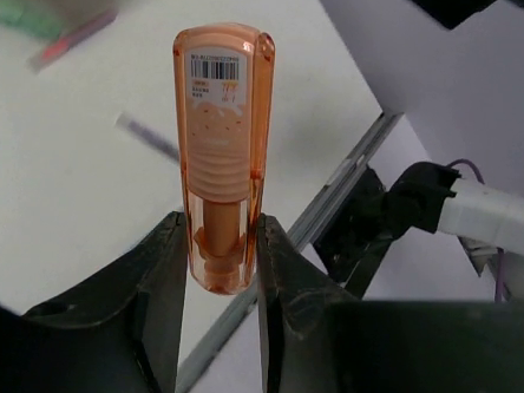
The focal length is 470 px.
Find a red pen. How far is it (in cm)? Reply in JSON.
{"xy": [57, 50], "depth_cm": 43.8}
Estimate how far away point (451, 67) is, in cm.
77.4
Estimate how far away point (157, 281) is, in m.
0.089
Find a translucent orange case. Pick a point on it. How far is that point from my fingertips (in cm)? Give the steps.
Where the fingertips would meet: pixel (222, 225), depth ≈ 14.9 cm
Translucent orange case: pixel (226, 59), depth ≈ 11.7 cm
Forward = object depth - fingertip depth = 11.7 - 14.9 = -3.2 cm
Right of the fingertips ≈ 0.2 cm
Down from the fingertips ≈ -4.5 cm
Straight-line distance = sqrt(forward^2 + right^2 + down^2) = sqrt((-3.2)^2 + 0.2^2 + (-4.5)^2) = 5.5 cm
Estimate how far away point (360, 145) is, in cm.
74.8
